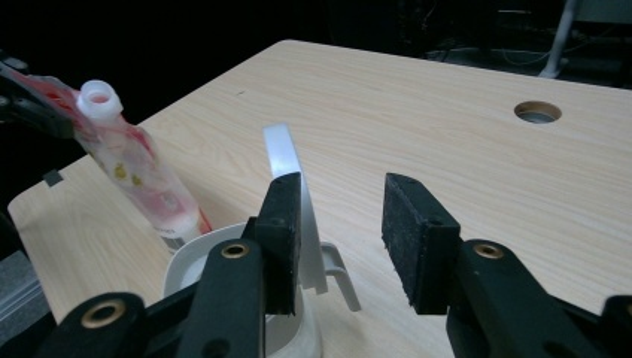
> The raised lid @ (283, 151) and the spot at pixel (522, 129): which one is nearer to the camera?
It's the raised lid @ (283, 151).
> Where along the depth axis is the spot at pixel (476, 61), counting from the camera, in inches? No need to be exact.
It's 66 inches away.
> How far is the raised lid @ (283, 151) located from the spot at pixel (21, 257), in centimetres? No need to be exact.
About 161 centimetres apart.
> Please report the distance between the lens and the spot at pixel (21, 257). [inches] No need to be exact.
49 inches, roughly.
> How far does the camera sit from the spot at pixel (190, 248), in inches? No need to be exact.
Depth: 8 inches.
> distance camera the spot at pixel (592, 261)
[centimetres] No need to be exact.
Maybe 26 centimetres.
